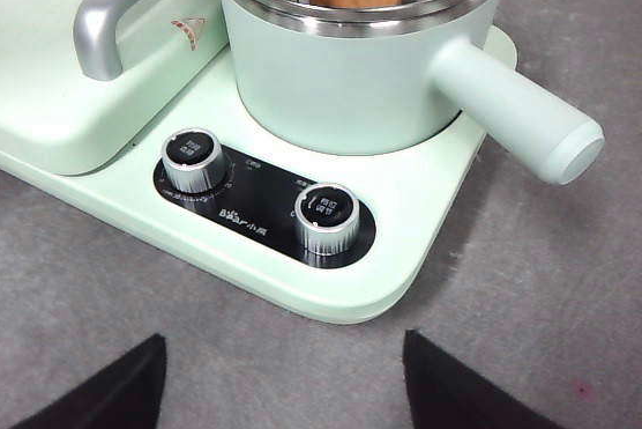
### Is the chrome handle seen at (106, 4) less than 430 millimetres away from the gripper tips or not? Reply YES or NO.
YES

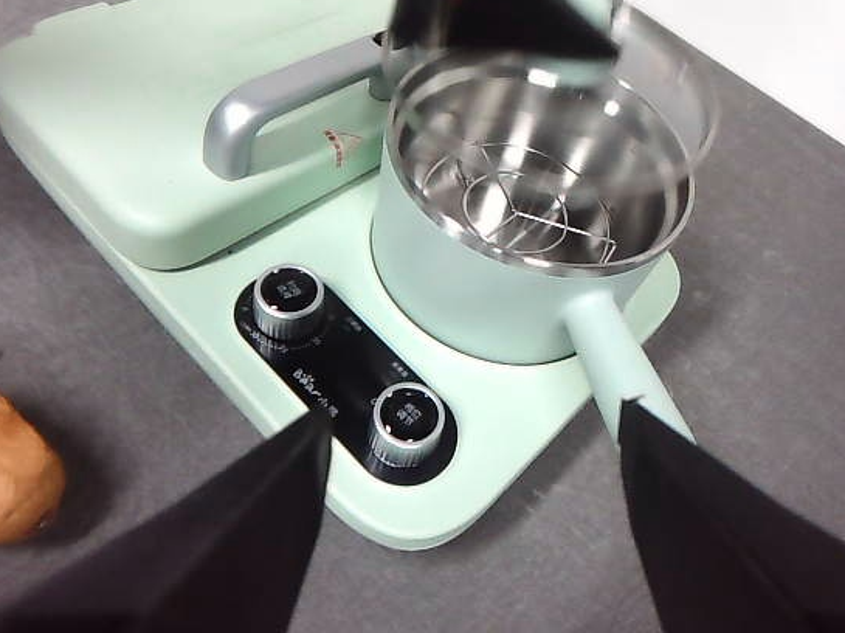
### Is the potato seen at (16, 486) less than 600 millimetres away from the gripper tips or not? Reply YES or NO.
YES

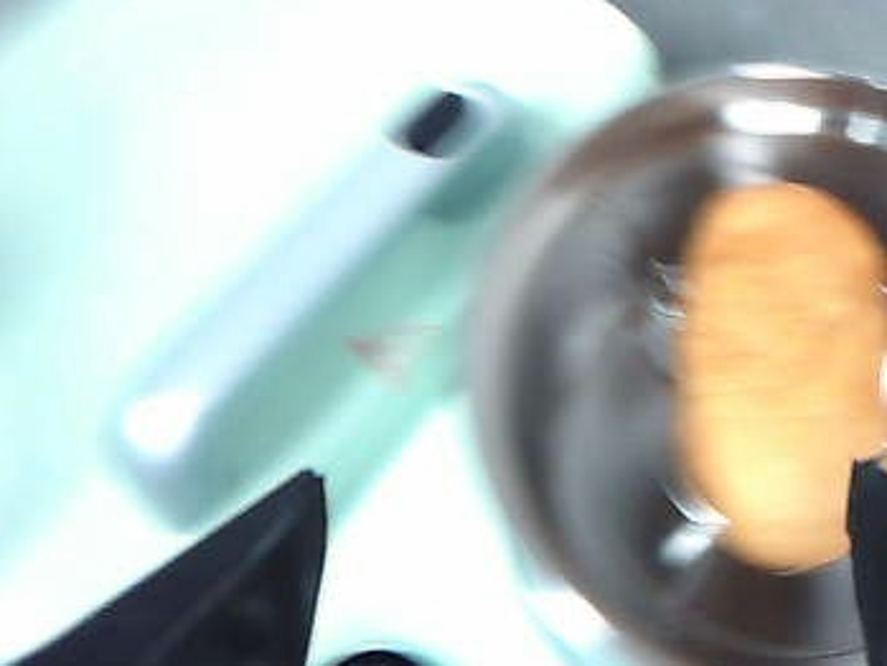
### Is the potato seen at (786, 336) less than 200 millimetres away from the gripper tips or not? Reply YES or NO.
YES

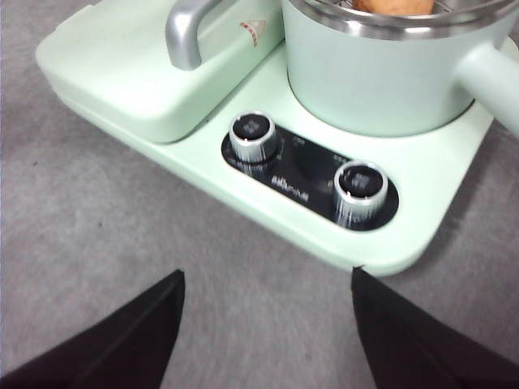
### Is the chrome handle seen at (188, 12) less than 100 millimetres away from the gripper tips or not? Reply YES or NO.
NO

